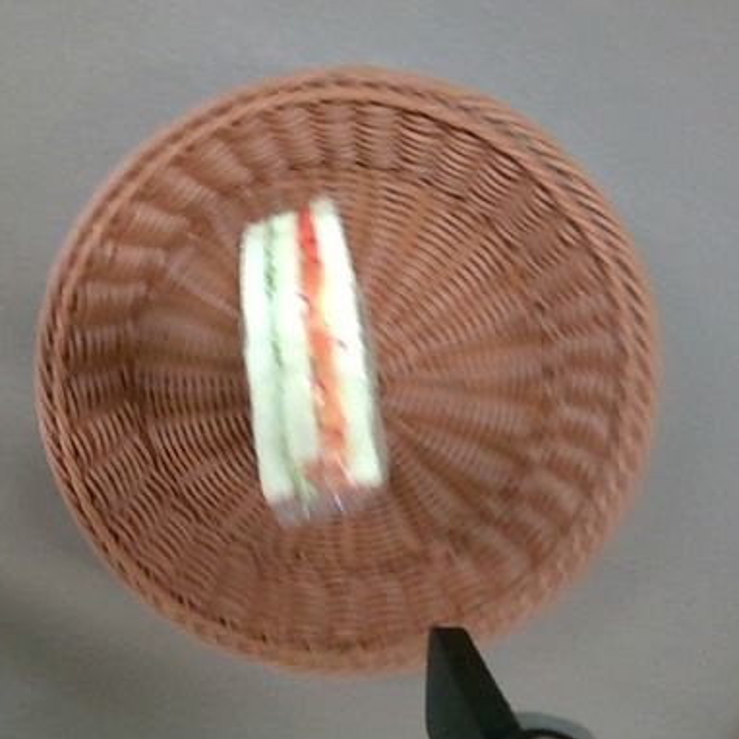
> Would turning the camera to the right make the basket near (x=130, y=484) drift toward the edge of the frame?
yes
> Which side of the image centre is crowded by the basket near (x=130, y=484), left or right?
left
